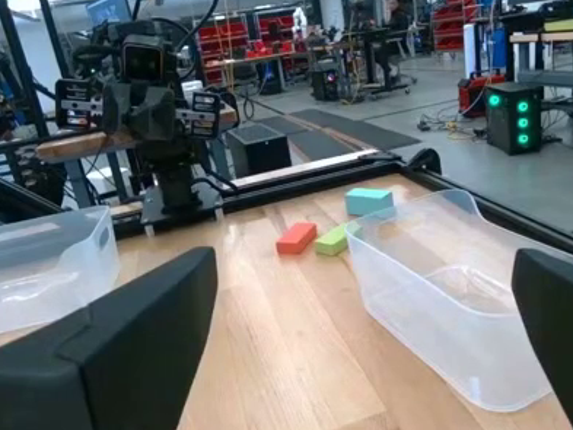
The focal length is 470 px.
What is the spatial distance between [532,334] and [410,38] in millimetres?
5920

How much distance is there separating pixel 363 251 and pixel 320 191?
0.391 metres

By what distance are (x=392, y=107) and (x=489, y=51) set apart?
3.860ft

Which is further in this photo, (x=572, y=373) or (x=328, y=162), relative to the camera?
(x=328, y=162)

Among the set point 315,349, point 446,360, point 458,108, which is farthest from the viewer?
point 458,108

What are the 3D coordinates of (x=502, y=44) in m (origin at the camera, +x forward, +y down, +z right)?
(4.176, -1.608, 2.036)

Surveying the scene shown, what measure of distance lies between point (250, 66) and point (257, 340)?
216.11 inches

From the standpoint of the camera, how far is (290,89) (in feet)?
18.989

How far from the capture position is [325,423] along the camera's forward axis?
31.8cm

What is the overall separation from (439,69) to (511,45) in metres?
1.829

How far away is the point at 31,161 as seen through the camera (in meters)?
1.925

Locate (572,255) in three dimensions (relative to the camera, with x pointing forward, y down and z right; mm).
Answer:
(433, 40, 276)

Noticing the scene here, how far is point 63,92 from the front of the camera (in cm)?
56.0

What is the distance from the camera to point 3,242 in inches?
24.18

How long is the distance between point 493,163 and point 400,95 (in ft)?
8.545

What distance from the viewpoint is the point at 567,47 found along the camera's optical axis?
11.351 ft

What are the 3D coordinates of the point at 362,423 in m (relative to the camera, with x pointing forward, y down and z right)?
(0.312, 0.138, 0.051)

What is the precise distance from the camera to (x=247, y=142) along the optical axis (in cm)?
260.1

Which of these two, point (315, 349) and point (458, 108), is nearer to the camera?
point (315, 349)

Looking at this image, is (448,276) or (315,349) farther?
(448,276)

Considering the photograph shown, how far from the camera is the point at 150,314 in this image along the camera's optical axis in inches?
3.12

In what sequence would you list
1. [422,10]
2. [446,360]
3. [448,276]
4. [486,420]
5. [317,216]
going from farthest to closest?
1. [422,10]
2. [317,216]
3. [448,276]
4. [446,360]
5. [486,420]

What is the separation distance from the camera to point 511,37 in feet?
12.154
